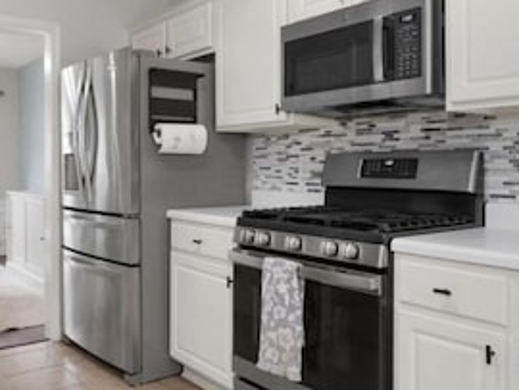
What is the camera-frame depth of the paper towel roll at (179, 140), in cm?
314.8
